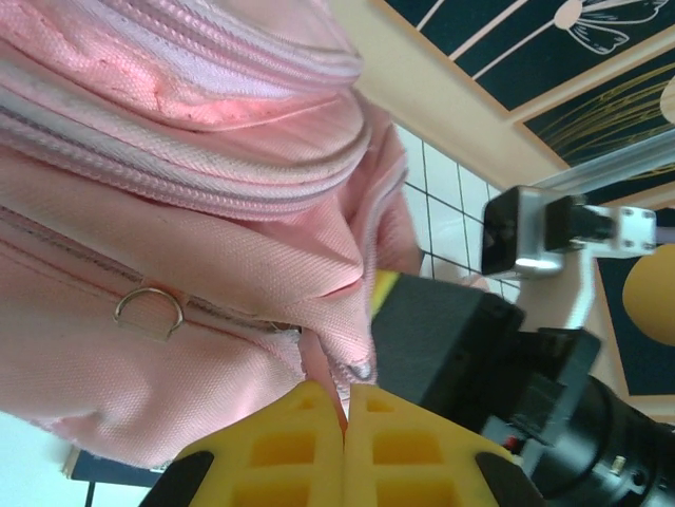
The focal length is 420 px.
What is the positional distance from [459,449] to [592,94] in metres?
0.727

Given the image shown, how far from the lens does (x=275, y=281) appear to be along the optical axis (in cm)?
13.3

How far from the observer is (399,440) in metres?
0.072

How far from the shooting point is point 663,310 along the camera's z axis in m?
0.695

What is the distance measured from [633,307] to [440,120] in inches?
18.62

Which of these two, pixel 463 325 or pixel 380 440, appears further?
pixel 463 325

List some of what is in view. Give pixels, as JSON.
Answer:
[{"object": "metal D-ring", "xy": [147, 310]}]

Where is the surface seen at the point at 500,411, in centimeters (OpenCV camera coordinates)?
(5.7, 5.4, 14.4)

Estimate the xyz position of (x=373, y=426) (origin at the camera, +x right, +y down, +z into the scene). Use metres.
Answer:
(0.007, 0.030, 0.072)

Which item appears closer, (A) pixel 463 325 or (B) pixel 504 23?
(A) pixel 463 325

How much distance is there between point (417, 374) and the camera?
0.161 meters

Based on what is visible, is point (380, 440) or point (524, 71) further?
point (524, 71)

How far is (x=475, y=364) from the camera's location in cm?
16.4

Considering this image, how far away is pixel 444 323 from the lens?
16.4 centimetres

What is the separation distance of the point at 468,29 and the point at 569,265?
1.465 feet

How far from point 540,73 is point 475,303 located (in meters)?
0.557

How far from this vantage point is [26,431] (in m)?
0.257

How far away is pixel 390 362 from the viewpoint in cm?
16.3
